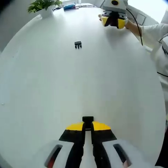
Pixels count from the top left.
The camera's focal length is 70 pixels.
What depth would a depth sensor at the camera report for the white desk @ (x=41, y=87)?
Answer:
Approx. 6.5in.
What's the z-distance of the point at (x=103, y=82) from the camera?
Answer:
Approx. 6.4in.
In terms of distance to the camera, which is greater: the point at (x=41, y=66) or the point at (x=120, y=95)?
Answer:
The point at (x=41, y=66).
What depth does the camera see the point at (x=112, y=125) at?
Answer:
Approx. 5.0in.
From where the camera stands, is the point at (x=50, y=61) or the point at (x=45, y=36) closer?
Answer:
The point at (x=50, y=61).
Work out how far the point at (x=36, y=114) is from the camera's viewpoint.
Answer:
Approx. 5.6in.
